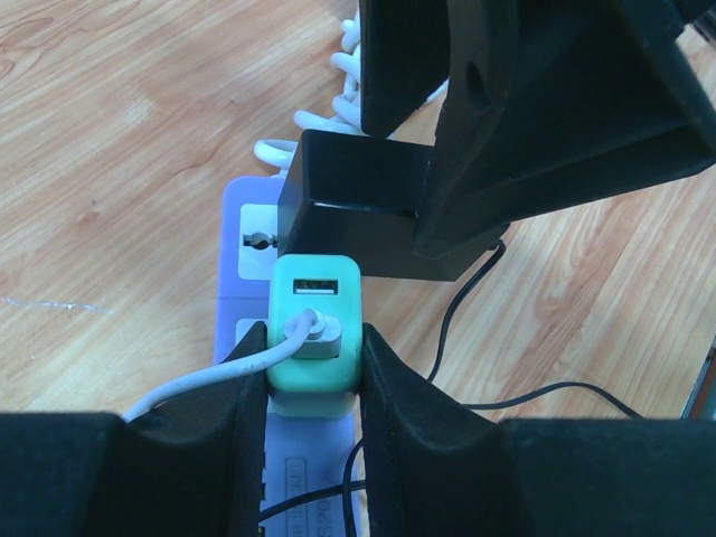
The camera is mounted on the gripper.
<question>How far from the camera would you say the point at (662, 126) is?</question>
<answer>10.1cm</answer>
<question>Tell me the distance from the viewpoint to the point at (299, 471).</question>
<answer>14.6cm</answer>
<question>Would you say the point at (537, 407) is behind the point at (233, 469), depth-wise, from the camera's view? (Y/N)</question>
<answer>Y</answer>
